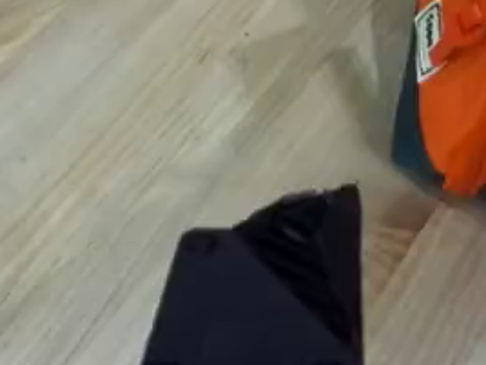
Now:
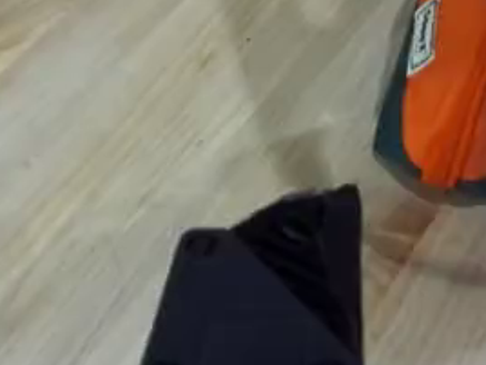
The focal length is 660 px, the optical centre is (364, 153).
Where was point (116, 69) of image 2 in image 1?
[114, 64]
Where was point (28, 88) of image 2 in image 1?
[24, 82]
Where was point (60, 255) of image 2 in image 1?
[57, 250]
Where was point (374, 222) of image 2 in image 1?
[373, 218]
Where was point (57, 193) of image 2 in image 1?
[53, 188]
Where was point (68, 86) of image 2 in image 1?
[65, 80]
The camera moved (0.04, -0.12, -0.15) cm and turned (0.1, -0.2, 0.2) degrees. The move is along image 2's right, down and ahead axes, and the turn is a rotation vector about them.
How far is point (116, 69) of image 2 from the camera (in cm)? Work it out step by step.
In image 1: (114, 64)
Lens distortion: small
With the camera's turn undone = (114, 64) rotated by (-0.1, 0.2, -0.2) degrees = (116, 66)
Shift in y = 66 - 69 = -3 px, too small to triangulate
Depth ≈ 34.5 cm
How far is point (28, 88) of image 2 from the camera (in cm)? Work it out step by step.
In image 1: (24, 82)
Lens distortion: small
With the camera's turn undone = (24, 82) rotated by (-0.1, 0.2, -0.2) degrees = (27, 84)
Shift in y = 84 - 88 = -4 px, too small to triangulate
Depth ≈ 33.8 cm
